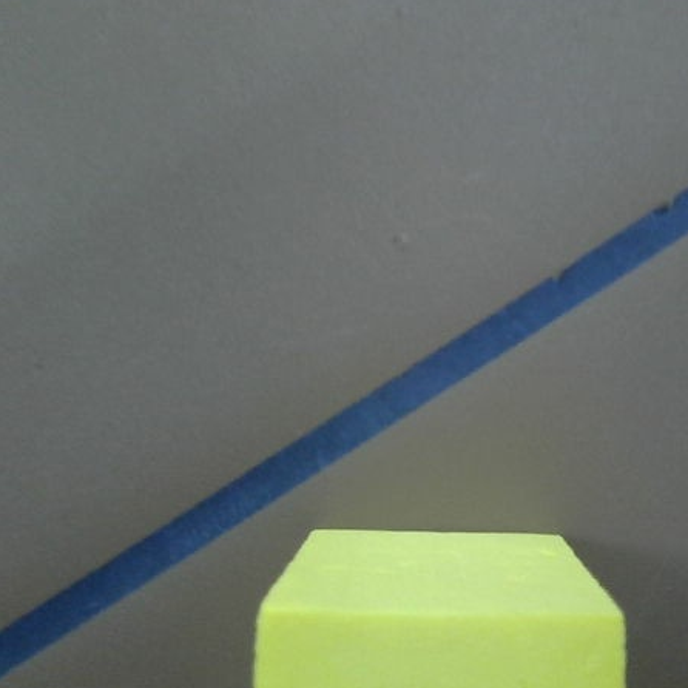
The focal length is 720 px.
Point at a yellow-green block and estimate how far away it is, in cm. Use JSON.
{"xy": [395, 634], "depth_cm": 12.0}
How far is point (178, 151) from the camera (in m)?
0.179
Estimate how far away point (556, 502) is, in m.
0.180
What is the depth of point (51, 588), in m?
0.178
